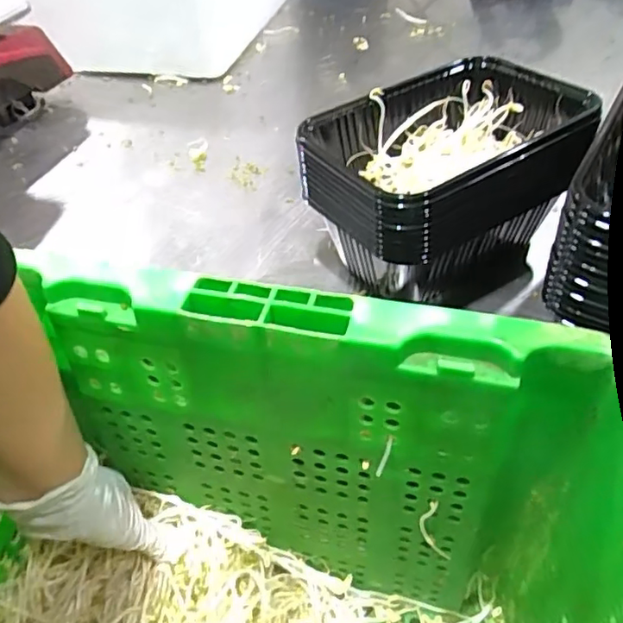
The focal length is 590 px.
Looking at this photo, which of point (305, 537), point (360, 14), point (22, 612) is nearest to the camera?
point (22, 612)

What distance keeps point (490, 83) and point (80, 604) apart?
480 millimetres

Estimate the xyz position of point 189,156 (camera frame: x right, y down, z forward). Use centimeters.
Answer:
(-12.1, -15.4, 58.7)

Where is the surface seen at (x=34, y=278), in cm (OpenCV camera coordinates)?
(-16.3, -2.0, 34.9)

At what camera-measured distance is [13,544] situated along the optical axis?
413mm

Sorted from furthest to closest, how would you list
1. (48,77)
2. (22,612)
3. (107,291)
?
1. (48,77)
2. (22,612)
3. (107,291)

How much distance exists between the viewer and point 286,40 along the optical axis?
2.614ft

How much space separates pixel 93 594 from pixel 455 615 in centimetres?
27.9

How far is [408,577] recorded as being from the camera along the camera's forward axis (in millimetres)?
457

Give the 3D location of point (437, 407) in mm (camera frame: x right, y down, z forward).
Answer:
(66, 50, 310)

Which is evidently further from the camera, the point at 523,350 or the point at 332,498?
the point at 332,498

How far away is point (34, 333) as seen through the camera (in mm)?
303

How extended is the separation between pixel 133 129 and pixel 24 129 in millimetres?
120

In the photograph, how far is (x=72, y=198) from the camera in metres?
0.551

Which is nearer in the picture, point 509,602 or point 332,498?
point 332,498

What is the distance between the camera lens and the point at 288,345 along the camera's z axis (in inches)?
12.10

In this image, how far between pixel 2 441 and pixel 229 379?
4.82 inches

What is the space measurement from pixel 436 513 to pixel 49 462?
9.31 inches

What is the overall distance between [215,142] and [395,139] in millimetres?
238

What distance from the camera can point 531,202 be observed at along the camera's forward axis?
380mm

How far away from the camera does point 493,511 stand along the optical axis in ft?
1.224

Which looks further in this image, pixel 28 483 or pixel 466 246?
pixel 466 246

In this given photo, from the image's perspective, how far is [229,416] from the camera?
368mm
